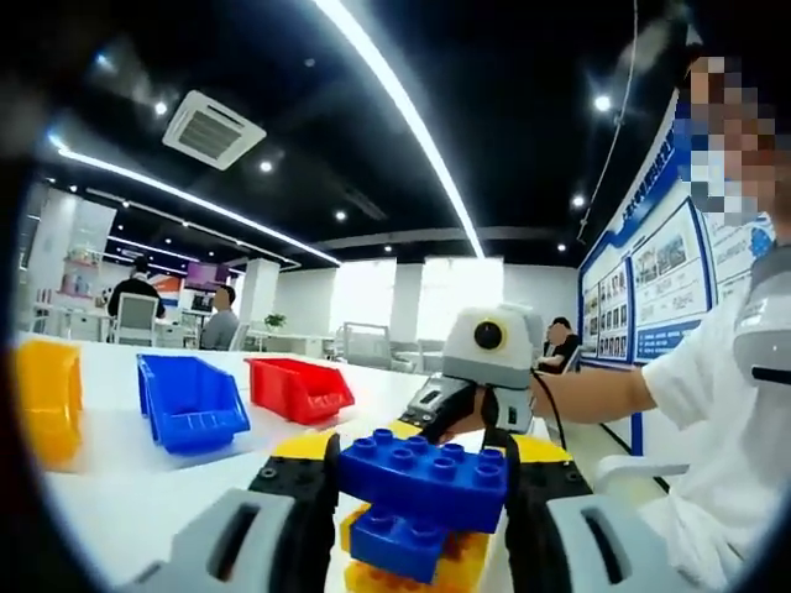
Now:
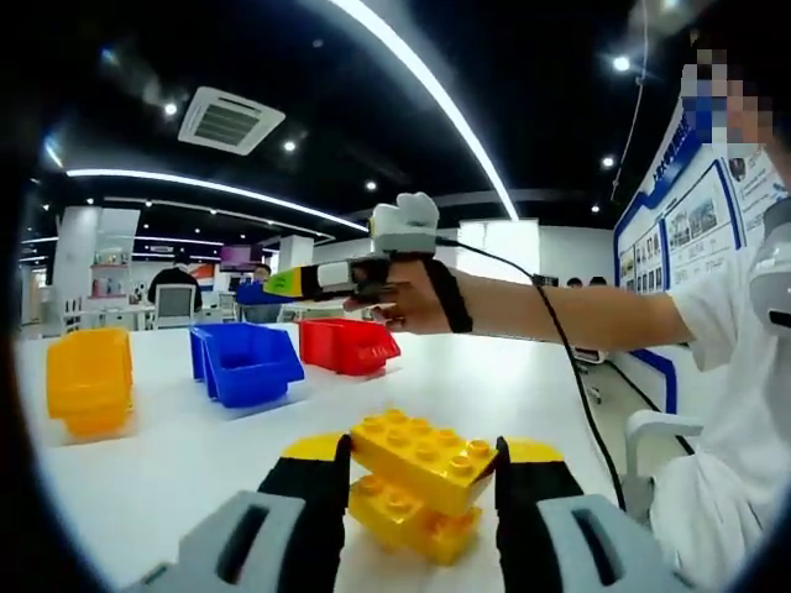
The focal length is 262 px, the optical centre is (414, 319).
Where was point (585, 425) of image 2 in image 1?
hidden
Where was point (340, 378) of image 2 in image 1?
[290, 427]
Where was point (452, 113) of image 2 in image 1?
[428, 146]
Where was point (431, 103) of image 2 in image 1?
[409, 136]
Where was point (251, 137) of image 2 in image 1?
[231, 152]
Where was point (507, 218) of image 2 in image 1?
[472, 255]
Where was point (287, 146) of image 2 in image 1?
[263, 166]
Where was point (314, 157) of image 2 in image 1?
[288, 181]
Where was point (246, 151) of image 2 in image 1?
[224, 166]
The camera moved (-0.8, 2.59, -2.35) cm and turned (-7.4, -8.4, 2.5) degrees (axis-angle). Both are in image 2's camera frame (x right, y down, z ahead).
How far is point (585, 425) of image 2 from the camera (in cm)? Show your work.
Match in image 1: hidden, so can't triangulate
Depth: about 22.4 cm
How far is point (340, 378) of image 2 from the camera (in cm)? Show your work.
Match in image 1: (290, 427)
Lens distortion: too large to triangulate
Depth: about 38.2 cm
